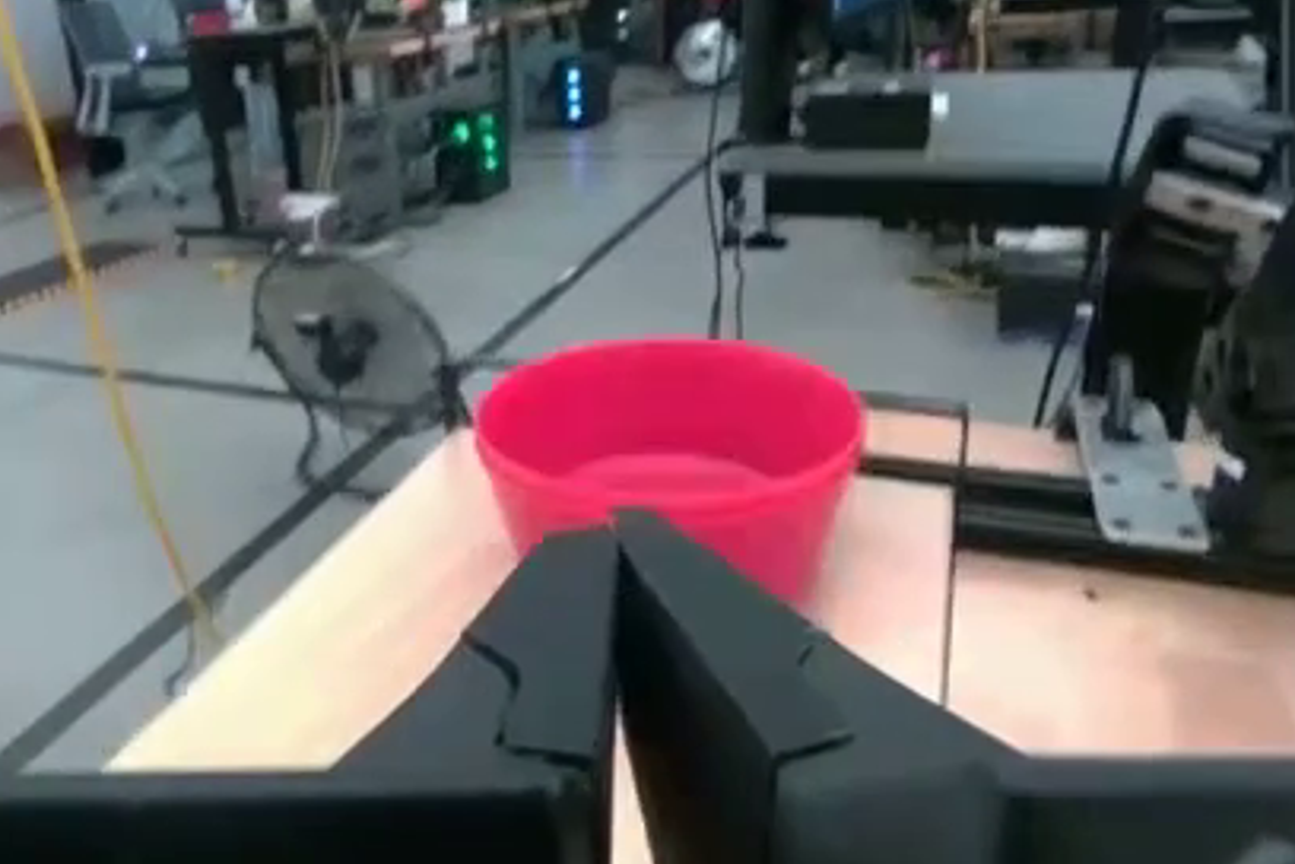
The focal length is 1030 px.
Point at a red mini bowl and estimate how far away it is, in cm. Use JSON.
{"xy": [699, 430], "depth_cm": 36.0}
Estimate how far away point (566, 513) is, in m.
0.281
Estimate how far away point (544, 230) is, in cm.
441.0
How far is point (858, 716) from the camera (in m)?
0.063
